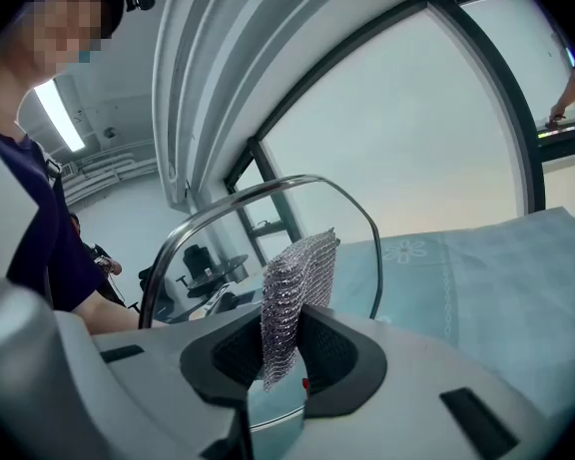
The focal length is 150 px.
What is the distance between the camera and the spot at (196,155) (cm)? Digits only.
153.0

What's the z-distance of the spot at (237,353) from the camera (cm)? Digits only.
6.3

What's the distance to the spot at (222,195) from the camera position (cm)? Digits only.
207.6

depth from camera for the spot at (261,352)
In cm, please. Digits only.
8.2

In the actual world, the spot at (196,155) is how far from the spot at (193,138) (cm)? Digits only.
39.9

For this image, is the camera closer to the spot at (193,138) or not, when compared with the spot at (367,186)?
nope

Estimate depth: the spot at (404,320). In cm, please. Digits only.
22.3

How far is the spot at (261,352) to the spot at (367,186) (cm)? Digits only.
101.8

